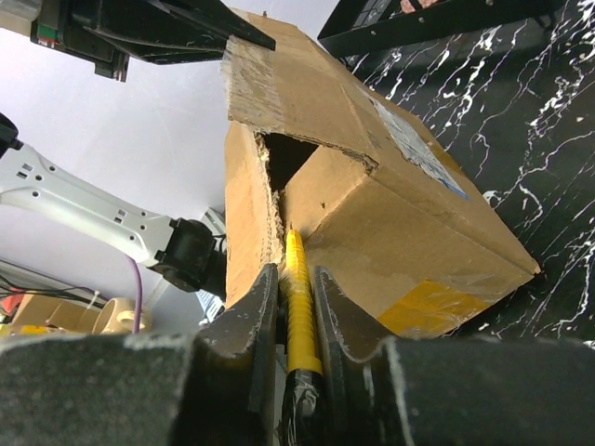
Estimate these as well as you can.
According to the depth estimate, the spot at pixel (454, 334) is 30.8 centimeters from the camera.
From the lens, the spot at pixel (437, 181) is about 23.1 centimeters away.
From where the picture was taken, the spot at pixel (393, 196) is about 18.8 centimeters away.
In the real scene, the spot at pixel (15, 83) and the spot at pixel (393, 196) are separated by 71.9 centimeters, point to point.
